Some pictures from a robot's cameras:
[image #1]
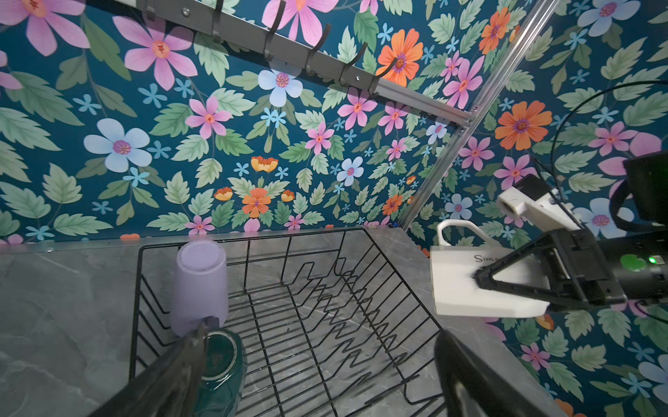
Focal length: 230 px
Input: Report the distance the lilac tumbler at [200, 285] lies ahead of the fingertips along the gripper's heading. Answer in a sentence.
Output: Looking down the gripper's axis, the fingertips are behind the lilac tumbler at [200, 285] by 17.4 centimetres.
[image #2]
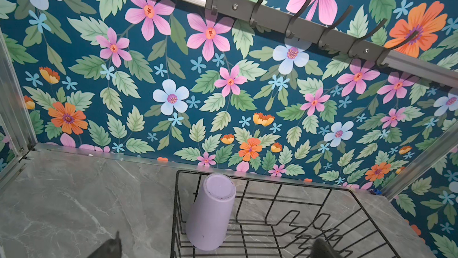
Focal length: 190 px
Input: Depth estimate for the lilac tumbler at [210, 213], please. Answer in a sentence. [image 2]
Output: Along the camera's viewing axis, the lilac tumbler at [210, 213] is 33.3 centimetres out.
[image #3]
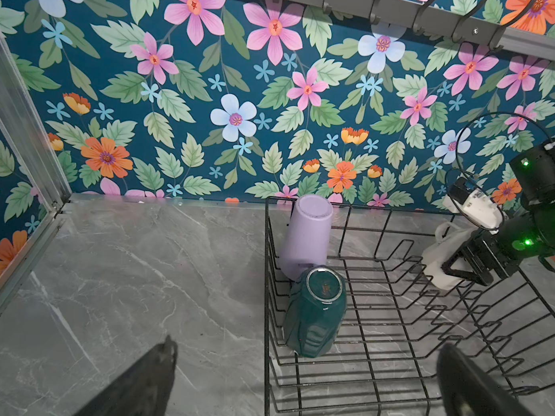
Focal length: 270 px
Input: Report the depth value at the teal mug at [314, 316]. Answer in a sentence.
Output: The camera is separated from the teal mug at [314, 316] by 32.8 centimetres.
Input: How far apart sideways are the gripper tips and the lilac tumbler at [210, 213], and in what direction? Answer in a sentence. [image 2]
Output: Lining my fingers up with the lilac tumbler at [210, 213] takes a sideways move of 0.6 centimetres to the left.
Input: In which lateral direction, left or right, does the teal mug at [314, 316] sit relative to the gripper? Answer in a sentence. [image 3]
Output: The teal mug at [314, 316] is positioned to the gripper's right.
